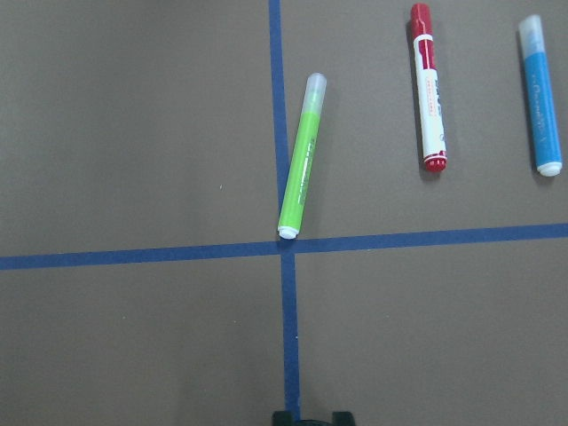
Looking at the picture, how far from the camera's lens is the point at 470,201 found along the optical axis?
0.321 metres

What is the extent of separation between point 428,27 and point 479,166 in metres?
0.126

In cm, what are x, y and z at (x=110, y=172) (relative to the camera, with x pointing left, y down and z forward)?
(14.6, -3.6, 34.8)

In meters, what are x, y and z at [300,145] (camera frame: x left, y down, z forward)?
(-0.013, -0.056, 0.332)

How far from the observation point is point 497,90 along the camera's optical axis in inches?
13.74

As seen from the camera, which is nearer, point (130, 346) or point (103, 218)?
point (130, 346)

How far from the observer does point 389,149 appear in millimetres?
339

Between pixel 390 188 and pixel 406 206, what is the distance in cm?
1.8

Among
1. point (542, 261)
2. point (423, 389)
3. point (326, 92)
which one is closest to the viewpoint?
point (423, 389)

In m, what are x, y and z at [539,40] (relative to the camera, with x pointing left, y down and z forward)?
(-0.216, -0.148, 0.346)

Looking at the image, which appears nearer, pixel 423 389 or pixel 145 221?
pixel 423 389

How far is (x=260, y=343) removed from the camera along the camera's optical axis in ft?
0.975

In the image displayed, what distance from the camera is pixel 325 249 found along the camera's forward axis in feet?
1.036

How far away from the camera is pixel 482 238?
312 mm

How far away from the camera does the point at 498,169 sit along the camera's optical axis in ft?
1.074

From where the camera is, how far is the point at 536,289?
298 mm

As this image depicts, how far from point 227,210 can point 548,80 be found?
0.912 ft

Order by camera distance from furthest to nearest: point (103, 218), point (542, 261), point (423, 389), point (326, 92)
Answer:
point (326, 92) → point (103, 218) → point (542, 261) → point (423, 389)

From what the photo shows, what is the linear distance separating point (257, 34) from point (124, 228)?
0.213 meters

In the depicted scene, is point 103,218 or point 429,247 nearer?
point 429,247

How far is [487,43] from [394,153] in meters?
0.139

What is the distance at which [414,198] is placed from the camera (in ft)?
1.065

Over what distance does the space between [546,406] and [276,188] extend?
0.799ft
